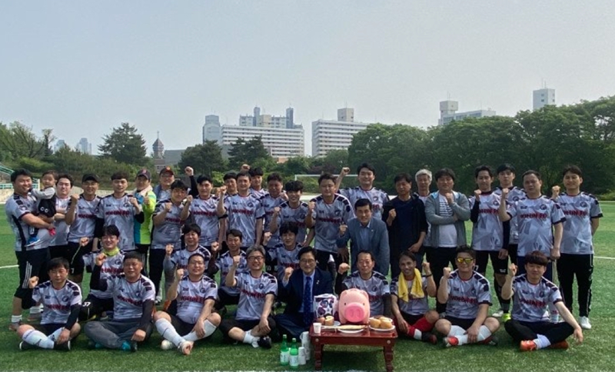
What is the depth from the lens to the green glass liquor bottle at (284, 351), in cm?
501.2
